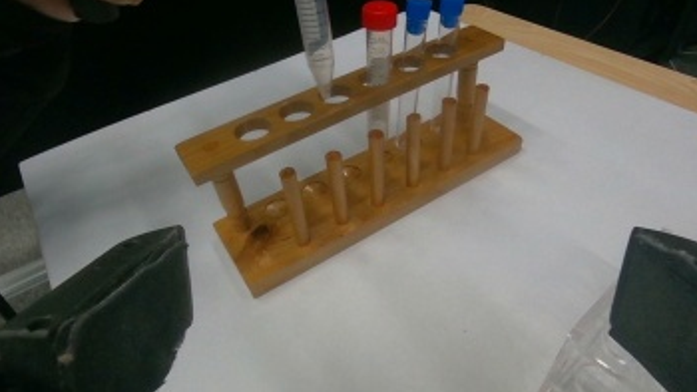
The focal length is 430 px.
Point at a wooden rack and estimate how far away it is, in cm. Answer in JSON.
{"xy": [283, 233], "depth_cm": 29.4}
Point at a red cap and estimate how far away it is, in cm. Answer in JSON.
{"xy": [379, 8], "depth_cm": 25.1}
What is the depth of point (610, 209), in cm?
30.3
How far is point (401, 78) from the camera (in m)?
0.29
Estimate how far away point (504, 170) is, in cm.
34.1
